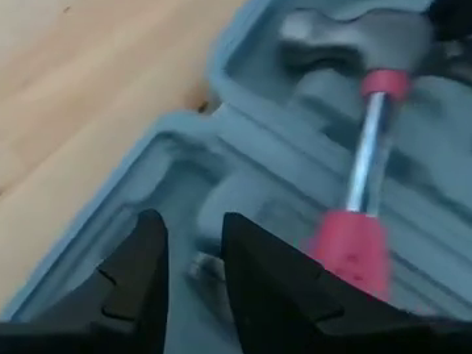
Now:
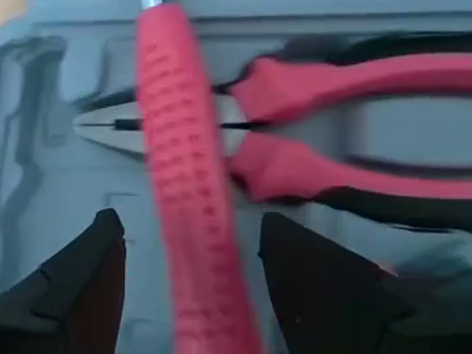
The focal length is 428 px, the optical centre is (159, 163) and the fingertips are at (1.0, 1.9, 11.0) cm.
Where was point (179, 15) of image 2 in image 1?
[382, 242]
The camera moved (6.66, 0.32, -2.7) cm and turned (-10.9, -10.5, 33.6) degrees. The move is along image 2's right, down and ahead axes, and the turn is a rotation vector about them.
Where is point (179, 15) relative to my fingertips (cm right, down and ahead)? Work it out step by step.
Same point in image 1: (382, 242)
Lens distortion: small
With the camera's turn undone = (382, 242) rotated by (10.9, 10.5, -33.6) degrees = (476, -11)
Disparity in x = 476 - 179 = 297 px
Pixels from centre = 476 - 159 = 317 px
Depth = (focal length · move right - pixels from centre · move ahead) / disparity = (428 · 6.66 - 317 · (-2.7)) / 297 = (2850.48 - (-855.9)) / 297 = 3706.38 / 297 = 12.5 cm
Right of the camera = (x - centre x) · depth / focal length = (179 - 159) · 12.5 / 428 = 0.6 cm
Down from the camera = (y - centre y) · depth / focal length = (15 - 163) · 12.5 / 428 = -4.3 cm
Offset = (right, down, depth) - fingertips = (0.6, -4.3, 12.5) - (1.0, 1.9, 11.0) = (-0.4, -6.2, 1.5) cm
If I closed now, would that point be between the fingertips? no
